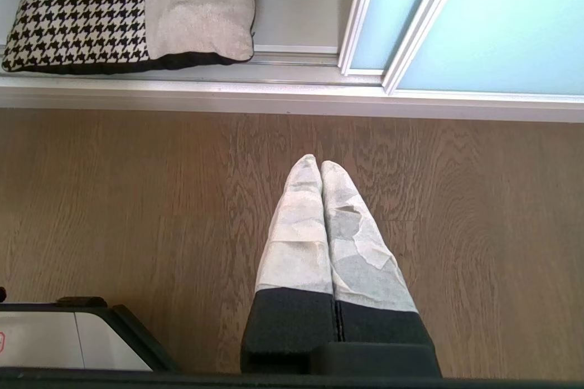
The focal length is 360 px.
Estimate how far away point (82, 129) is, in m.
0.736
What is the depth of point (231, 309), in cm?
65.4
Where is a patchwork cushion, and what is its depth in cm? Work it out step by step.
Location: (126, 27)
Opposite edges: (9, 31), (252, 31)
Span in pixels = 252 − 9 = 243 px
True span ≈ 39.6 cm
Depth = focal length × true span ÷ span in pixels = 360 × 39.6 ÷ 243 = 58.7 cm
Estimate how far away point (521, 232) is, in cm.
68.9
